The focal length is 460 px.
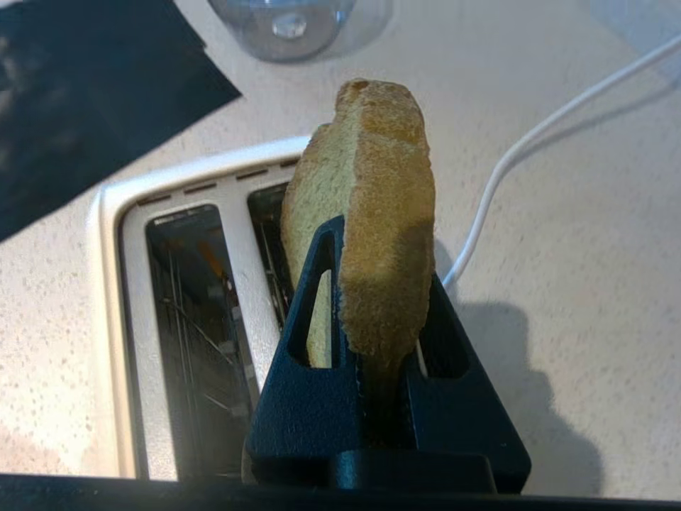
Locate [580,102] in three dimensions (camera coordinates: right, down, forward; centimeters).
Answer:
(21.3, -13.6, 41.4)

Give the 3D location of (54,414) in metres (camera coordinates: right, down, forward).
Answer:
(-0.193, 0.107, 0.298)

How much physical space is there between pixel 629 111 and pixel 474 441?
17.28 inches

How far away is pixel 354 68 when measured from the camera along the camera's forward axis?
0.431 m

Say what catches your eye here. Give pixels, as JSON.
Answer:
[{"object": "white cable", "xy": [538, 128]}]

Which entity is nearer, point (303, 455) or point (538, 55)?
point (303, 455)

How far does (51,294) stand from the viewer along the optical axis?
334mm

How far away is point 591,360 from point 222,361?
0.271m

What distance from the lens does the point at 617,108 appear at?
1.352 feet

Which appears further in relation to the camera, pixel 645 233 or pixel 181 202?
pixel 645 233

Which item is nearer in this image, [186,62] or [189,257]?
[189,257]

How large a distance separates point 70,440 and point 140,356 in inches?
7.77

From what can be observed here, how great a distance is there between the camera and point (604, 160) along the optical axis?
38.9 cm

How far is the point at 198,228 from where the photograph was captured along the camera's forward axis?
0.174 m

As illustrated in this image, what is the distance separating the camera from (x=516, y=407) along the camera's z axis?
30.5 cm

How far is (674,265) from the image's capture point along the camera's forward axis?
0.349 m

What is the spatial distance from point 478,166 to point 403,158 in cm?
31.3

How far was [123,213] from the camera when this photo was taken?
0.571ft
